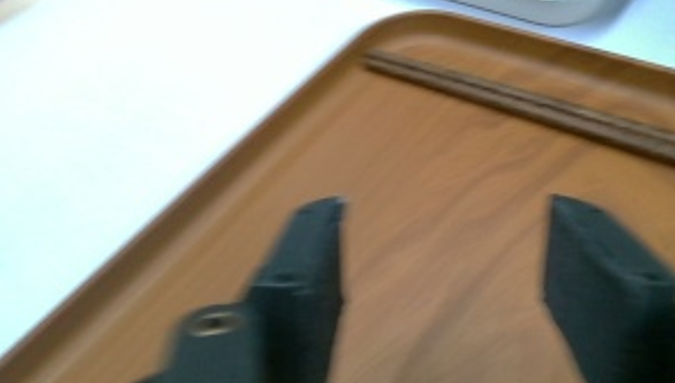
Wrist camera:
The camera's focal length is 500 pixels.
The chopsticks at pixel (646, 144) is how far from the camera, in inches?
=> ~7.0 inches.
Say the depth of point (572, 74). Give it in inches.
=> ~8.2 inches.
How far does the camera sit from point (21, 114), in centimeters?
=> ~26.6 centimeters.
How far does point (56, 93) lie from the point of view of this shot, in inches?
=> ~10.7 inches.
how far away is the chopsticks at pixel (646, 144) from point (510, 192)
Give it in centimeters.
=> ~5.7 centimeters.
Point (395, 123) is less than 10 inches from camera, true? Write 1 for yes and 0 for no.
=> 1
